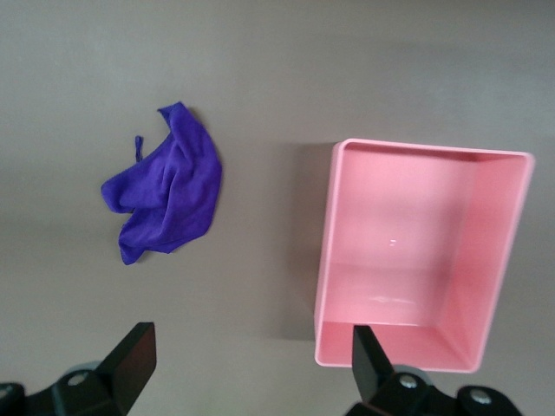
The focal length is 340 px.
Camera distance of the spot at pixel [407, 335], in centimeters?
54.6 cm
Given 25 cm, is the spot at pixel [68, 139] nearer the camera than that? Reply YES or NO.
NO
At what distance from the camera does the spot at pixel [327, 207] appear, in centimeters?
51.4 cm
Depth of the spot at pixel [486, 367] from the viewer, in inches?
23.6 in
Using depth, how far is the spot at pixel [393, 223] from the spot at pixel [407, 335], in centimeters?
19.0 cm
